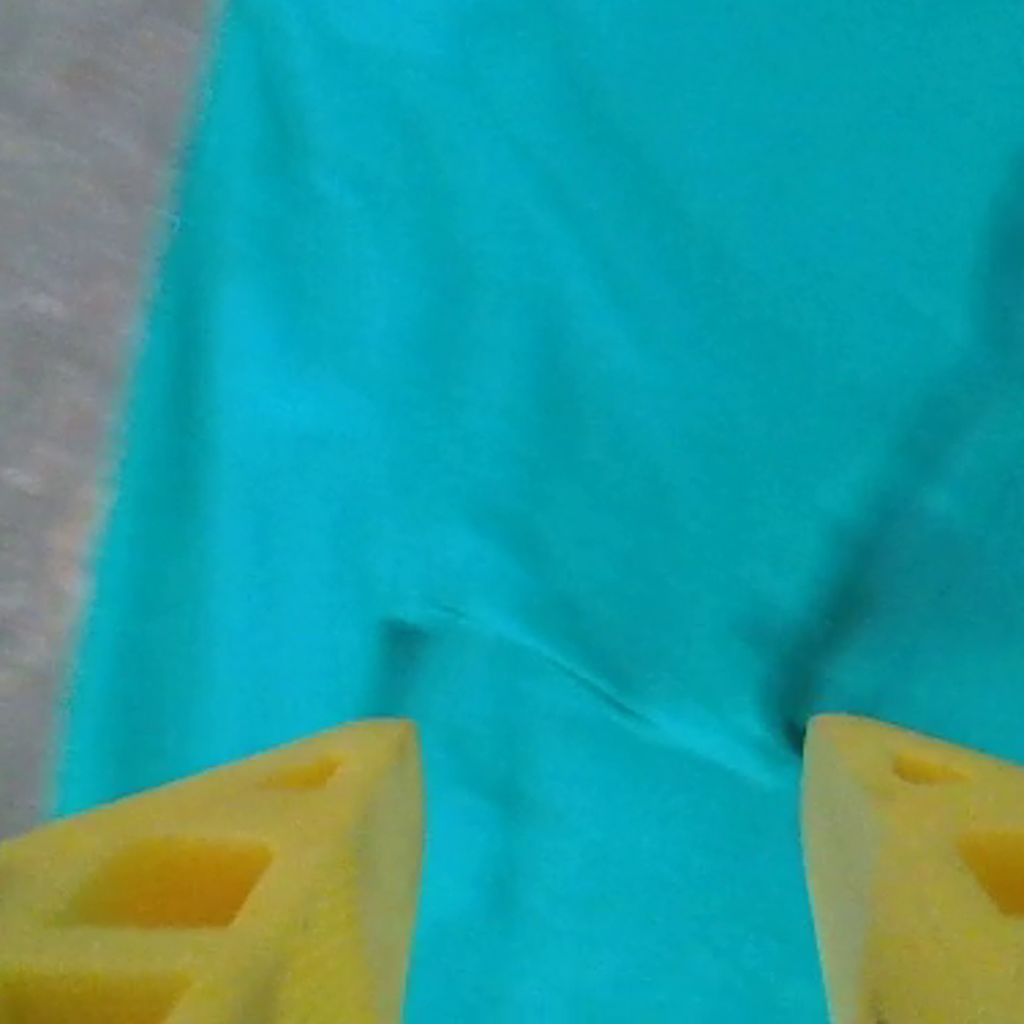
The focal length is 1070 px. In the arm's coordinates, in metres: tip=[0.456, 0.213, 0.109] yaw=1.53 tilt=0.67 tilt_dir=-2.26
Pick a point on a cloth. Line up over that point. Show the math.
Cloth: pixel (679, 129)
Spot straight below the gripper: (890, 567)
Gap right in the picture ≈ -0.034 m
Gap up in the picture ≈ 0.068 m
Picture right, in the arm's axes = (cos(yaw), sin(yaw)) = (cos(1.53), sin(1.53)) = (0.041, 0.999)
Picture up, in the arm's axes = (-sin(yaw), cos(yaw)) = (-0.999, 0.041)
Move = gap right × picture right + gap up × picture up = -0.034 × (0.041, 0.999) + 0.068 × (-0.999, 0.041) = (-0.069, -0.031) m
Goal = tip + move = (0.456, 0.213) + (-0.069, -0.031) = (0.387, 0.182) m
Length of the move = √((-0.069)² + (-0.031)²) = 0.076 m
Lined up before moving (within 0.02 m)? 0.076 ≥ 0.02, so no
